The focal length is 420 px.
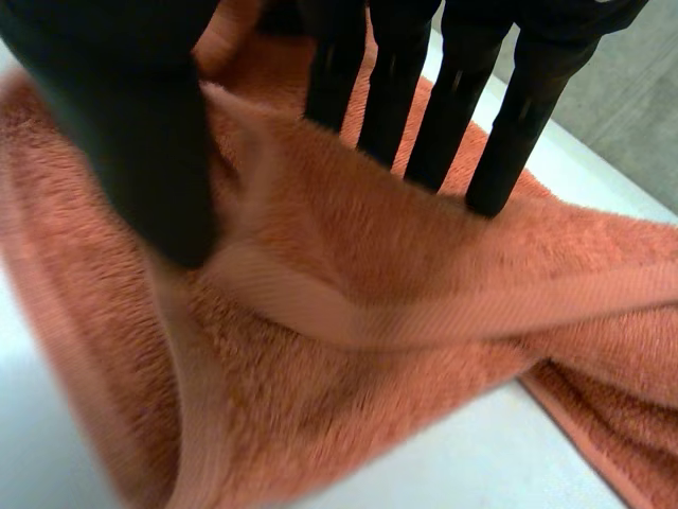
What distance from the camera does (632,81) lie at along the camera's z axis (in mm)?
585

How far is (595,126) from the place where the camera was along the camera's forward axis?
62.6 centimetres

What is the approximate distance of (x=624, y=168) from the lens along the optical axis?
606 millimetres

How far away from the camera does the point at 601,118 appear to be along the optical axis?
0.619 metres

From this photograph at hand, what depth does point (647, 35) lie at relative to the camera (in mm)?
566

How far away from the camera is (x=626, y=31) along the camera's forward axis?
581mm
